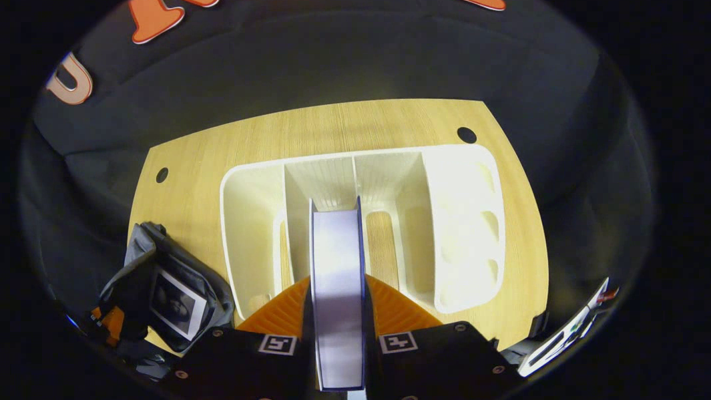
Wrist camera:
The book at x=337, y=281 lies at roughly 0.121 metres from the camera.
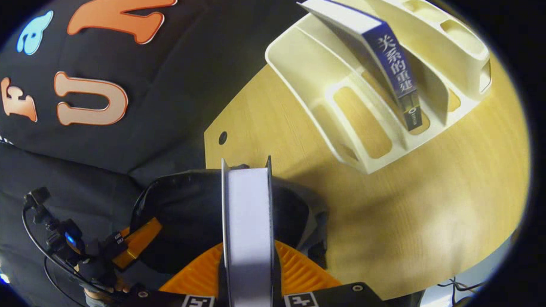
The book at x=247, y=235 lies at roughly 0.115 metres from the camera.
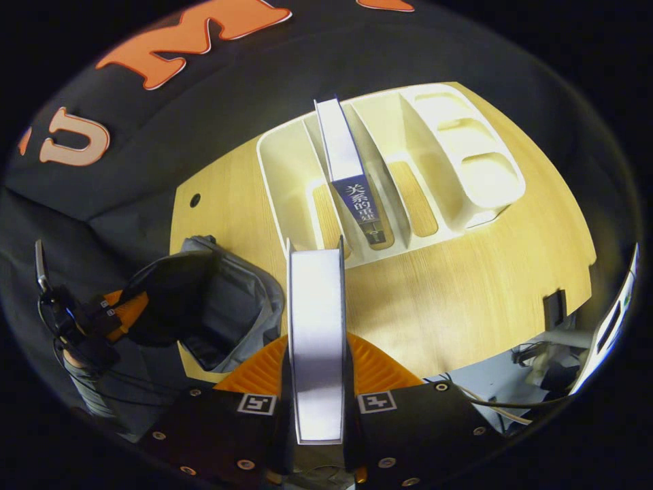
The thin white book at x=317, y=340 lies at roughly 0.116 metres from the camera.
